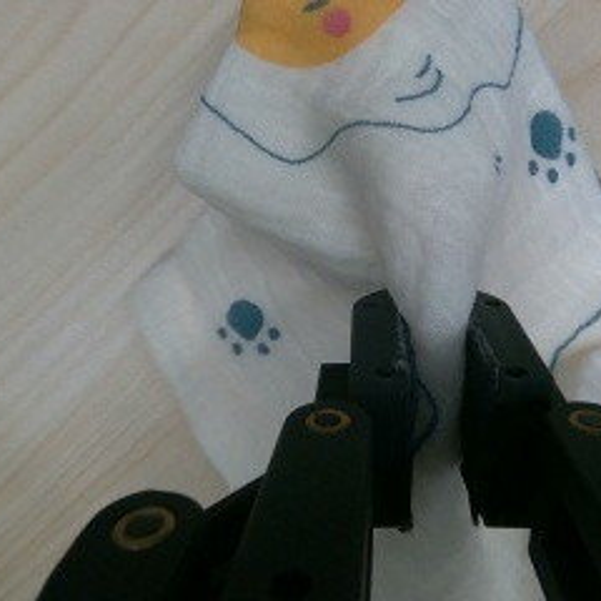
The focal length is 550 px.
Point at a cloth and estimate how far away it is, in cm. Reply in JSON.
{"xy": [384, 159], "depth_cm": 9.4}
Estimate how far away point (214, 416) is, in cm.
15.2
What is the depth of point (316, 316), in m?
0.141
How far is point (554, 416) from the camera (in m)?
0.074
